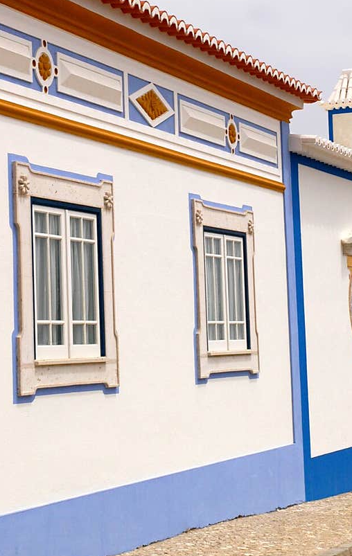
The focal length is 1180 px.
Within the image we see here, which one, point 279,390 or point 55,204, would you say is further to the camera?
point 279,390

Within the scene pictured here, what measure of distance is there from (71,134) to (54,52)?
62 cm

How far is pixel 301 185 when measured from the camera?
1291 centimetres

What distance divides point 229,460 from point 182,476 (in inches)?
38.0

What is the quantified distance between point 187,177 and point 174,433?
7.42ft

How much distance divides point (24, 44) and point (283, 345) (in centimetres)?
507

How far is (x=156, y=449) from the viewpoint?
9756 mm

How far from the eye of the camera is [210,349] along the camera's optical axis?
10813 millimetres

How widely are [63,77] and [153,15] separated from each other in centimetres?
114

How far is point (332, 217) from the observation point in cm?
1365

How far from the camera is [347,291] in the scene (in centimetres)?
1391

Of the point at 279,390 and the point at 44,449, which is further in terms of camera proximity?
the point at 279,390

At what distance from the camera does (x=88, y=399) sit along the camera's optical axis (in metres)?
8.83

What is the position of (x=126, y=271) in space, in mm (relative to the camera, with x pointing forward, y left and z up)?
(9434, 395, 51)

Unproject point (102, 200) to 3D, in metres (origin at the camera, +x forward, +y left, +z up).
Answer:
(9.08, 0.56, 0.60)

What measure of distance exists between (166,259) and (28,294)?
215 cm

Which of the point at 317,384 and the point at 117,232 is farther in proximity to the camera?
the point at 317,384

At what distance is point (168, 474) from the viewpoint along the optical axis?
9.90m

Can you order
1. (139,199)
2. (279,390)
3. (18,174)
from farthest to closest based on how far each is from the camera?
(279,390), (139,199), (18,174)

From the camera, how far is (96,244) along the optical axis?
29.8 ft

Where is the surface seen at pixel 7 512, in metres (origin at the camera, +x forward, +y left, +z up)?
(7.86, 1.10, -1.53)

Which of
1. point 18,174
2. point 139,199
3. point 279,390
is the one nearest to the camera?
point 18,174

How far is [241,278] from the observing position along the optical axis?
11.5 m
